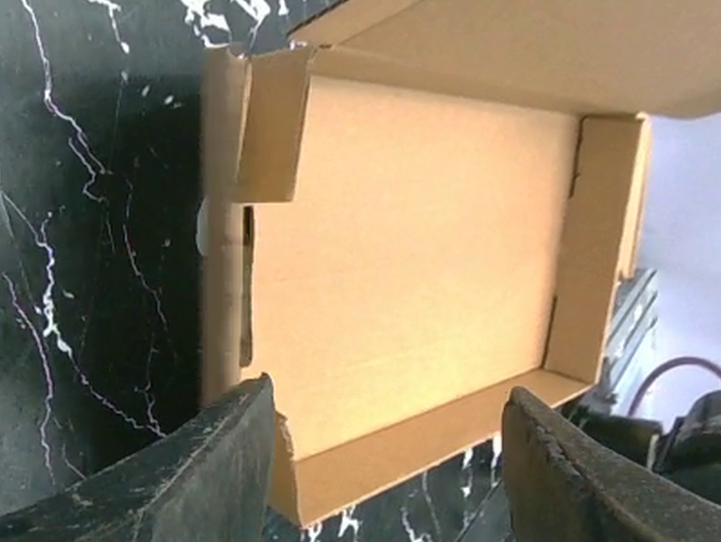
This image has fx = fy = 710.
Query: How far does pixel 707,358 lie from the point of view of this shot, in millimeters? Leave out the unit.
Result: 739
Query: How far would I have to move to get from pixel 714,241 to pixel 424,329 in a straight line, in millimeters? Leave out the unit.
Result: 532
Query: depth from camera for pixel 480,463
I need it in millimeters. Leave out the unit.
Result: 390
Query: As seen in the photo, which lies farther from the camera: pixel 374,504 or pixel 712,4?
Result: pixel 374,504
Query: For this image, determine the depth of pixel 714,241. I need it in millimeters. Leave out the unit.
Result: 694
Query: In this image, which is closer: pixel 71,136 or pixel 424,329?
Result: pixel 71,136
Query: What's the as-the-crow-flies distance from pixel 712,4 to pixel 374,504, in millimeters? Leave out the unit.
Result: 221
